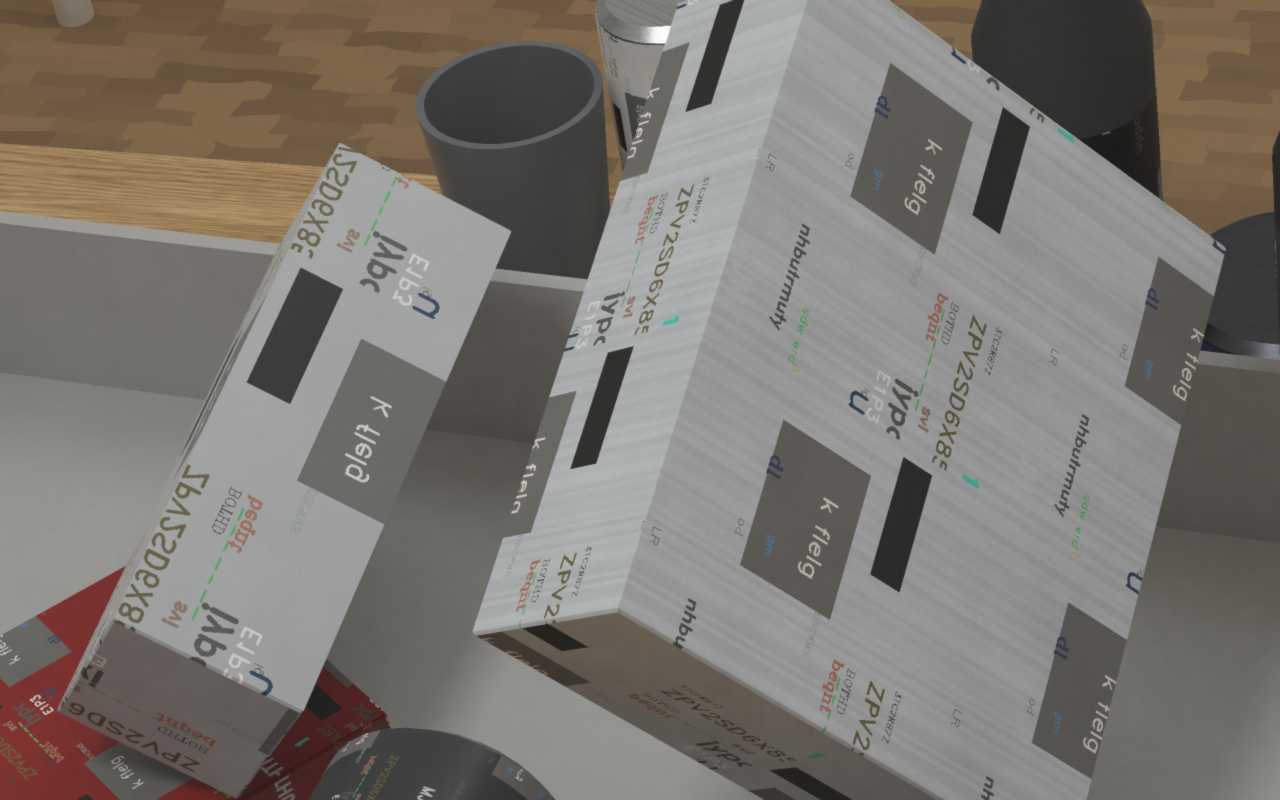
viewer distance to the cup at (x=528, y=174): 132.5 cm.
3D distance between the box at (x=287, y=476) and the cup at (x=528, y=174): 19.4 cm.
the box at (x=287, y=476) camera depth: 117.5 cm.
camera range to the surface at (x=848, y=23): 105.3 cm.
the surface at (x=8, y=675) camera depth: 125.9 cm.
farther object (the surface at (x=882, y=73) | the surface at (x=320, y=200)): The surface at (x=320, y=200).
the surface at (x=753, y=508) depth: 100.6 cm.
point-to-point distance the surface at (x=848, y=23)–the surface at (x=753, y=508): 14.3 cm.
